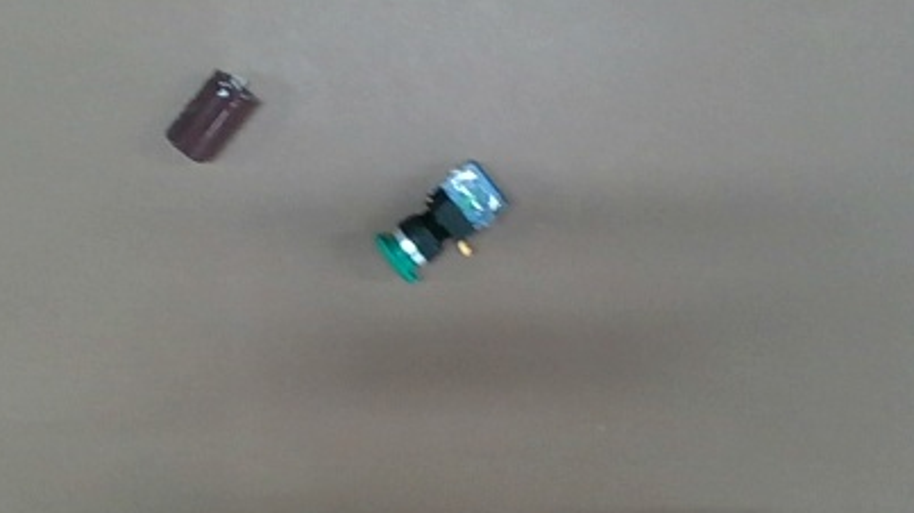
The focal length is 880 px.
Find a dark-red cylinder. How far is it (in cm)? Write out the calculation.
Pixel: (214, 116)
Opposite edges: (183, 152), (242, 83)
Span in pixels = sqrt((242 - 183)^2 + (152 - 83)^2) = 91 px
Actual span ≈ 5.5 cm
Depth = focal length * actual span / span in pixels = 880 * 5.5 / 91 = 53.2 cm
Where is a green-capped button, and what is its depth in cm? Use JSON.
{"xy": [438, 232], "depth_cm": 52.5}
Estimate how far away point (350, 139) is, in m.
0.541
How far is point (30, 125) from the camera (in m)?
0.556
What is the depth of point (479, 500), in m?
0.570
